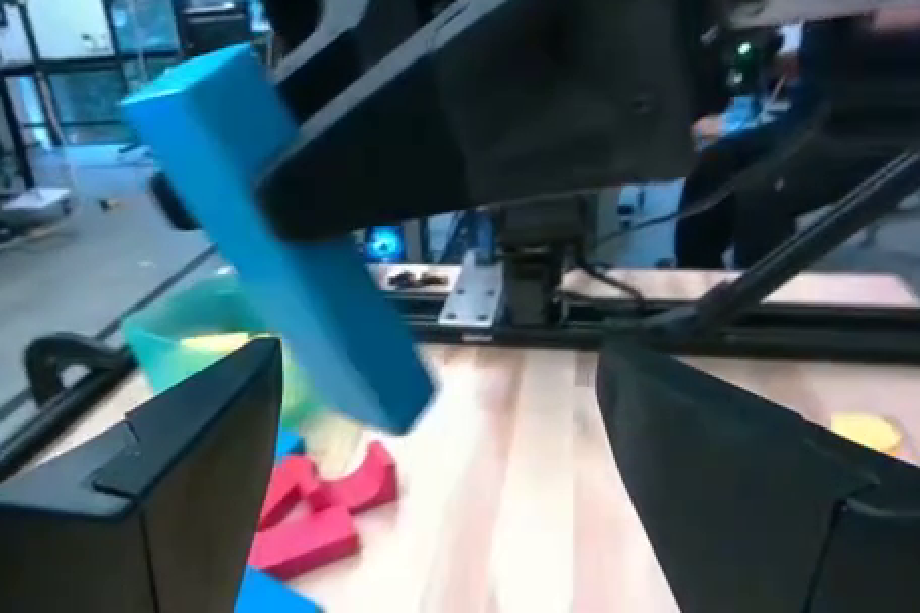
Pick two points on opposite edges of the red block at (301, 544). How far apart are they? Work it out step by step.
Real span ≈ 3.0 cm
Opposite edges: (293, 521), (311, 570)
Span in pixels = sqrt((311 - 293)^2 + (570 - 521)^2) = 52 px
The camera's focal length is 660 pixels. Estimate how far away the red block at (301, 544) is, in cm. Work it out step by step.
Distance from the camera = focal length * real span / span in pixels = 660 * 3.0 / 52 = 38.1 cm
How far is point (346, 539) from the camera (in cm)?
38.6
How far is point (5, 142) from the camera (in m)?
4.03
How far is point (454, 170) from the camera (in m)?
0.11
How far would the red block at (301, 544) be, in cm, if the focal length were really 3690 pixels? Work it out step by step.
Distance from the camera = focal length * real span / span in pixels = 3690 * 3.0 / 52 = 212.9 cm
